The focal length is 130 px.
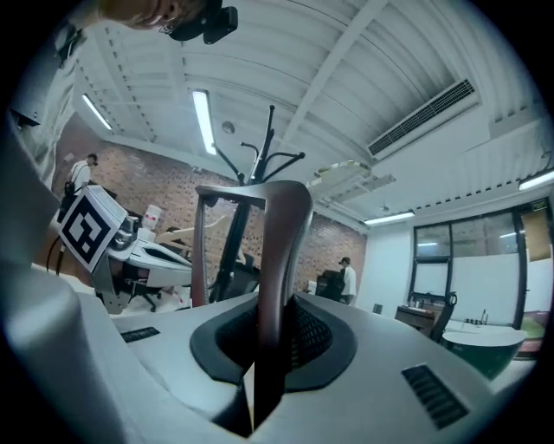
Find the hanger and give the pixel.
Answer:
(282, 251)

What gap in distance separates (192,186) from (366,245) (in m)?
6.171

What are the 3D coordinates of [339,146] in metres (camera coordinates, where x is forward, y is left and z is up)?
(2.109, -1.154, 1.308)

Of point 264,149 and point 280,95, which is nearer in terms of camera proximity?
point 264,149

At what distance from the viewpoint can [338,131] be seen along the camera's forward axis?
183.0 centimetres

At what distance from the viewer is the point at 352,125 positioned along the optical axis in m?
1.628

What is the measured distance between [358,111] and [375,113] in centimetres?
24.1

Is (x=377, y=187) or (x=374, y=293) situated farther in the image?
(x=374, y=293)

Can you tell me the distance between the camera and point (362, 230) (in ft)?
14.574

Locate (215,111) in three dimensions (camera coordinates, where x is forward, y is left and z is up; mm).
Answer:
(1945, 1166, 2019)

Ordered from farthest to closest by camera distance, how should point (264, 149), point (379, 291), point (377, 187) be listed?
point (379, 291), point (377, 187), point (264, 149)

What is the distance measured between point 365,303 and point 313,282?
2253 mm

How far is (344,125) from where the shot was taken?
168.1cm

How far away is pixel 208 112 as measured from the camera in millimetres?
1514

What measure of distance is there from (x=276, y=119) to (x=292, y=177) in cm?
167.7

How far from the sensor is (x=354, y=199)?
10.513 feet

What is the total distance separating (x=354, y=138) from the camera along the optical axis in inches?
71.78

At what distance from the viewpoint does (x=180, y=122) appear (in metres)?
2.120
